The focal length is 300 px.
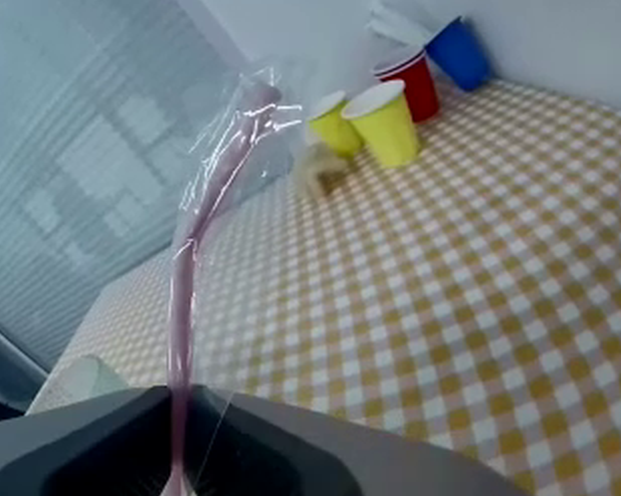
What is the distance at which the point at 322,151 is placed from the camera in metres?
0.374

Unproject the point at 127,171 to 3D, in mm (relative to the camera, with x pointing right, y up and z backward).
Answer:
(-332, 149, -488)

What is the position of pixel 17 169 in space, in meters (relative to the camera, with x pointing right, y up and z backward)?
(-0.590, 0.172, -0.418)

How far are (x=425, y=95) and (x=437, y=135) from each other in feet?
0.210

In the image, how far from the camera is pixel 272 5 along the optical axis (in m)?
0.380

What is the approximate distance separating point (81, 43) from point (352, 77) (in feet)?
1.482

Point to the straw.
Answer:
[181, 328]

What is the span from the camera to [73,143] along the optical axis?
431 millimetres

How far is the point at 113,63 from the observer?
1.254 feet

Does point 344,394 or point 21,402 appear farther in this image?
point 21,402

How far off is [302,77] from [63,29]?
0.417 m

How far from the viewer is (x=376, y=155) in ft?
1.215

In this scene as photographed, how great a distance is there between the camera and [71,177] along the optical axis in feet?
1.521

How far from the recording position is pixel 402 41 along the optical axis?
40.7 cm

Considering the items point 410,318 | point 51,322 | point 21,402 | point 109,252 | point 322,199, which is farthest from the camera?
point 21,402

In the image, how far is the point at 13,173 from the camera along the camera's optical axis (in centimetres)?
41.9

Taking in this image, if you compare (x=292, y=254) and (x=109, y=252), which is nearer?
(x=292, y=254)

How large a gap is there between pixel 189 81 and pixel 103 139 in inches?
7.81
